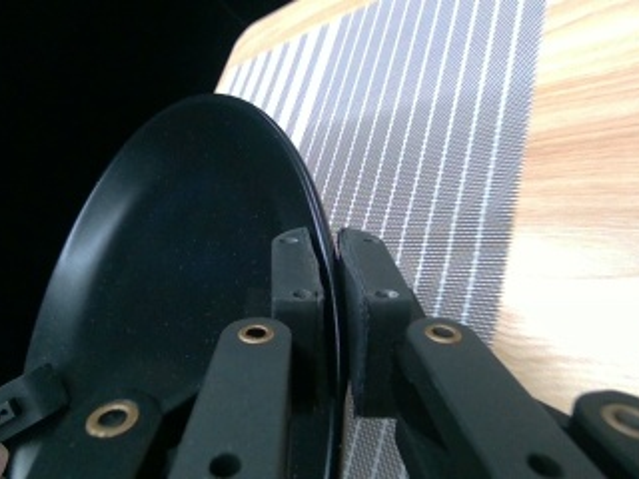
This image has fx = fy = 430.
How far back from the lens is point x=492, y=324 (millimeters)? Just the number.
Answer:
175
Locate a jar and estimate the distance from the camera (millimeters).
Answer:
Jar not visible
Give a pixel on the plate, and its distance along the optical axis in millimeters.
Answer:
x=174, y=270, 196 millimeters
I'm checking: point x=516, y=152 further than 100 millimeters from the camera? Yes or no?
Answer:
Yes
